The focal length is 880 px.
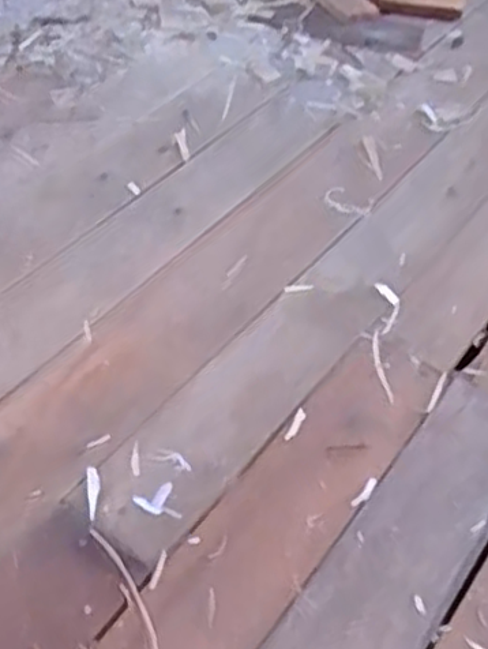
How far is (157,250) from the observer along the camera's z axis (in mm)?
899

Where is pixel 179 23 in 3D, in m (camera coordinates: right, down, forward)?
(-0.091, -0.414, 1.209)

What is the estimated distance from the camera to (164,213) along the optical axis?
0.945 metres

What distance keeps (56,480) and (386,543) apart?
0.264 meters

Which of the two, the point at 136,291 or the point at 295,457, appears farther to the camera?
the point at 136,291

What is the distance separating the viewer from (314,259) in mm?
924

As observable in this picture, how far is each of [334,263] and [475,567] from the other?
1.121 feet

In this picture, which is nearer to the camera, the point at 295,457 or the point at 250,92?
the point at 295,457

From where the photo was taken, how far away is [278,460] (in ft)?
2.438

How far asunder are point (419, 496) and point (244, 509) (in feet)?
0.479

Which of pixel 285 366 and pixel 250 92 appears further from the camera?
pixel 250 92

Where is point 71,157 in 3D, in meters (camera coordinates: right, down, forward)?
(-0.199, -0.192, 0.994)

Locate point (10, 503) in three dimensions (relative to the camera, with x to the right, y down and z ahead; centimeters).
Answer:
(-18.3, 14.0, 66.9)

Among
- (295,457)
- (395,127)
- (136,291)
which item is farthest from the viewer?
(395,127)

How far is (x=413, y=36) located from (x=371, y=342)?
0.594 metres

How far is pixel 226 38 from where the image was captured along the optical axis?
120.2cm

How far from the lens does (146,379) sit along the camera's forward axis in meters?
0.774

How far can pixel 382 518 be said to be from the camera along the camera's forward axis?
0.714m

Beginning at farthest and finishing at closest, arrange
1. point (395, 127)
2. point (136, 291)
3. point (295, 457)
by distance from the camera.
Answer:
point (395, 127) > point (136, 291) > point (295, 457)

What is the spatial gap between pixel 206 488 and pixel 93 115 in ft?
1.770

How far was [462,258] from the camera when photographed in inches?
38.09

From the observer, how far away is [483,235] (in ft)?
3.307

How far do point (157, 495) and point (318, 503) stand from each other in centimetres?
13.0
